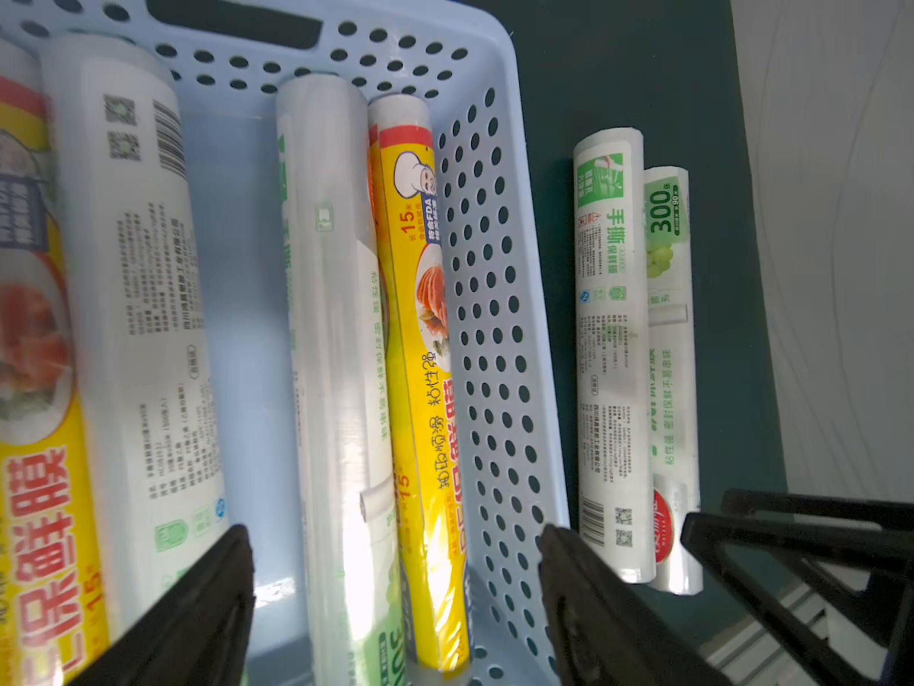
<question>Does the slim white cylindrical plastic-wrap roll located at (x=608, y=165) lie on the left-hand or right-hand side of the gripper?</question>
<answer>right</answer>
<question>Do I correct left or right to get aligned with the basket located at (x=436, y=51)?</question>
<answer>right</answer>
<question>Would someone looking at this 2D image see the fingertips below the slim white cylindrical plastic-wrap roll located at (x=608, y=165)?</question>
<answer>yes</answer>
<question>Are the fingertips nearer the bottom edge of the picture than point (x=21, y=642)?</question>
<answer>no</answer>
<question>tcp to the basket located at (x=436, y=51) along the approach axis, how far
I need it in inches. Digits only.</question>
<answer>6.7</answer>
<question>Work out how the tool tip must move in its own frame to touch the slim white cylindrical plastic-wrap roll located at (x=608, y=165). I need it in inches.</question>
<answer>right: 5.9 / up: 2.5 / forward: 9.4</answer>
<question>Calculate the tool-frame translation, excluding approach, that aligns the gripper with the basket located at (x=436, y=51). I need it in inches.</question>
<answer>right: 0.7 / up: 4.7</answer>
